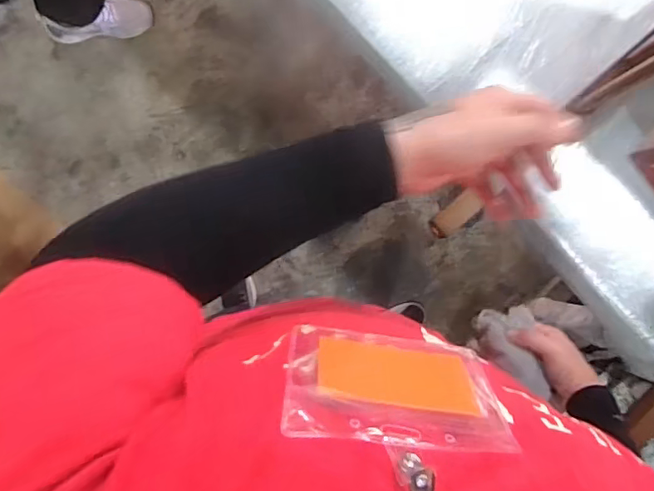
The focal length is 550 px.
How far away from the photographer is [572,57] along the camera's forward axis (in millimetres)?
814

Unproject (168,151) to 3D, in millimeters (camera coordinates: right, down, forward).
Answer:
(-420, -251, 1483)

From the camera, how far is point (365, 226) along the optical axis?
1.48 m

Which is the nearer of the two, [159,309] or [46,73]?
[159,309]

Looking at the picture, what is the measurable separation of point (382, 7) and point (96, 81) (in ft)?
3.24

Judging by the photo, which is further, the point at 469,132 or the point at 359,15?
the point at 359,15

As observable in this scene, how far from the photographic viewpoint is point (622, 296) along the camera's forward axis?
0.81 metres

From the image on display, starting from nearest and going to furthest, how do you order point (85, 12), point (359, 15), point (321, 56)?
point (359, 15)
point (85, 12)
point (321, 56)

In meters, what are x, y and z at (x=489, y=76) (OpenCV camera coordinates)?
(0.242, -0.251, 0.799)

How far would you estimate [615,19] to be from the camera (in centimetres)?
80.8

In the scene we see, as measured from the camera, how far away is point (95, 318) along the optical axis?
0.27m

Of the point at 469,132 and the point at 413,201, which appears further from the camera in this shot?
the point at 413,201

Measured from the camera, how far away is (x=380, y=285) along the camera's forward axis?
4.921 ft

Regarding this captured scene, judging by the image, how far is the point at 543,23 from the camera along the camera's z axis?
79.7cm

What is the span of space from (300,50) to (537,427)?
139.8 centimetres

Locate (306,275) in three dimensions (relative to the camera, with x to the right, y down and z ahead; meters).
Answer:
(-0.054, 0.079, 1.467)

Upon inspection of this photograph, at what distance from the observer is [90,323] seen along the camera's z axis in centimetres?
26.6

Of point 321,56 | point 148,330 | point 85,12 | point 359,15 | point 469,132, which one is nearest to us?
point 148,330

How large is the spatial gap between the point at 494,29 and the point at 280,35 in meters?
0.83

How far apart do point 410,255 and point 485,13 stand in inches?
30.96

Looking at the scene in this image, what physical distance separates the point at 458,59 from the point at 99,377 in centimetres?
71.7

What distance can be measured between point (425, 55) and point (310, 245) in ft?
2.40

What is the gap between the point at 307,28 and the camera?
4.868 feet
